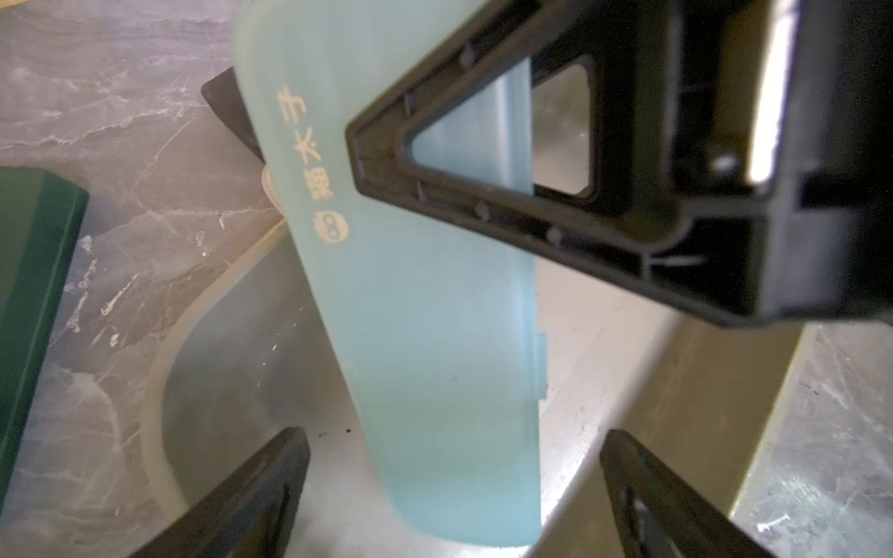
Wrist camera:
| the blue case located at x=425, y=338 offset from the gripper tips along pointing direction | 0.02 m |
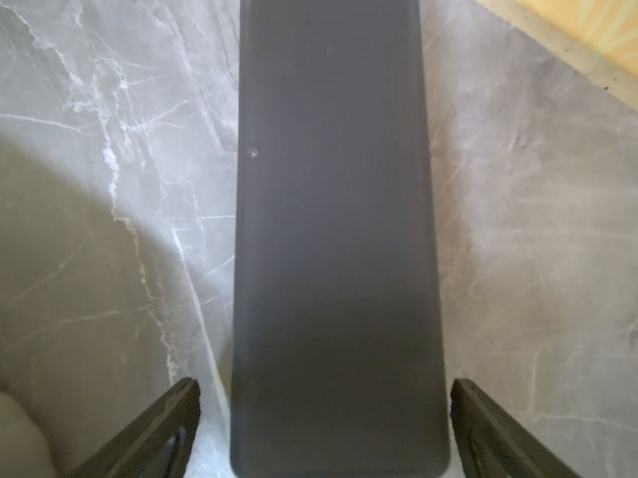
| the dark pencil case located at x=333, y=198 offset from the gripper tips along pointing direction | 0.04 m |
